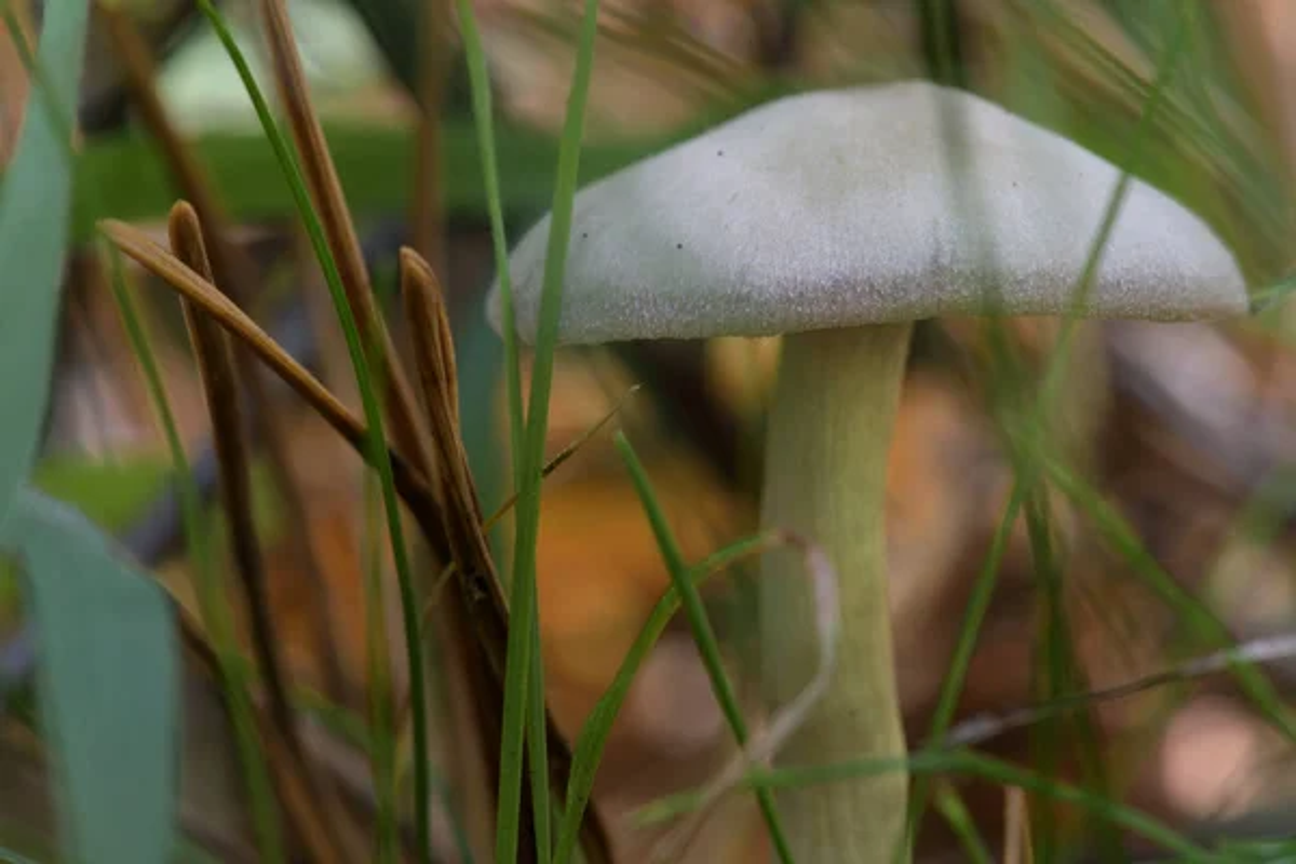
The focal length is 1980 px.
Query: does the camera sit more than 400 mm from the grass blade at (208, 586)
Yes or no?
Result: no
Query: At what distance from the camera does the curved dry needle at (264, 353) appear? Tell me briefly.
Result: Maybe 136 mm.
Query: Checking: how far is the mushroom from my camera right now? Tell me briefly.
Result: 140 mm, roughly.
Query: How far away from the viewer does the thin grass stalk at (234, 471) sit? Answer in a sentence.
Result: That's 153 mm.
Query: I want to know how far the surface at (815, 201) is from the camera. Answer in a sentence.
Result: That's 146 mm.
